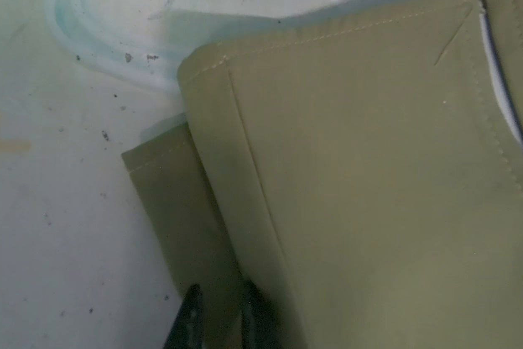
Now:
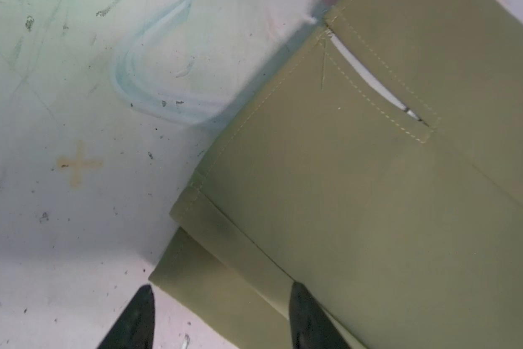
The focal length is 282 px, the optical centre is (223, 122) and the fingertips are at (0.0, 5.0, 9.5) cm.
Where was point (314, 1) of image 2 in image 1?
out of view
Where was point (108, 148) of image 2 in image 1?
[40, 122]
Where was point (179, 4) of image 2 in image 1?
out of view
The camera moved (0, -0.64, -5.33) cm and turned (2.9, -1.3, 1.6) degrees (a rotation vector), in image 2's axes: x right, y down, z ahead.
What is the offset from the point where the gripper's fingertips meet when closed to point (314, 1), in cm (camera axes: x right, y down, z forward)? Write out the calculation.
Match in image 1: out of view, so can't triangulate
Depth by eye ≈ 18.1 cm
Right of the camera ≈ 5.9 cm
Down from the camera ≈ -7.3 cm
From the fingertips = (right, down, depth) - fingertips = (5.9, -7.3, 18.1) - (0.0, 5.0, 9.5) = (5.9, -12.3, 8.6) cm
If I closed now, would that point be between the fingertips? no
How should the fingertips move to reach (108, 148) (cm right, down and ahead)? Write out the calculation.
Match in image 1: (40, 122)
Lens distortion: small
Corrected for the turn = (40, 122) rotated by (-2.9, 1.3, -1.6) degrees = (49, 141)
Parallax in x = 49 - 108 = -59 px
Pixels from centre = 49 - 223 = -174 px
Depth = (focal length * move right - pixels from centre * move ahead) / parallax = (282 * 0 - (-174) * (-5.33)) / (-59) = (0 - 927.42) / (-59) = -927.42 / (-59) = 15.7 cm
Right of the camera = (x - centre x) * depth / focal length = (108 - 223) * 15.7 / 282 = -6.4 cm
Down from the camera = (y - centre y) * depth / focal length = (148 - 122) * 15.7 / 282 = 1.4 cm
From the fingertips = (right, down, depth) - fingertips = (-6.4, 1.4, 15.7) - (0.0, 5.0, 9.5) = (-6.4, -3.6, 6.2) cm
If I closed now, would that point be between the fingertips? no
